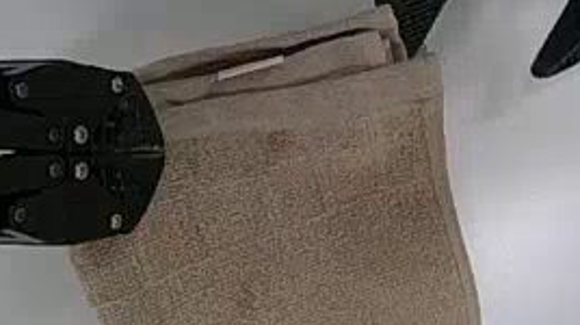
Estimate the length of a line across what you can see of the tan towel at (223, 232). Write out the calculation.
Physical size ≈ 17.8 cm
Edges: (73, 257), (449, 196)
Apparent size = √((449 − 73)² + (257 − 196)²) = 381 px
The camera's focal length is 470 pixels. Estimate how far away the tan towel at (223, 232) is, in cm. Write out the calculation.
Depth = focal length × physical size / apparent size = 470 × 17.8 / 381 = 22.0 cm
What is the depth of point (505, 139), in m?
0.305
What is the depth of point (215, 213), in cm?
21.3
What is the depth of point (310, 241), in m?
0.225
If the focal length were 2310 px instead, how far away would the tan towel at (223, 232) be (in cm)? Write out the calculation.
Depth = focal length × physical size / apparent size = 2310 × 17.8 / 381 = 107.9 cm
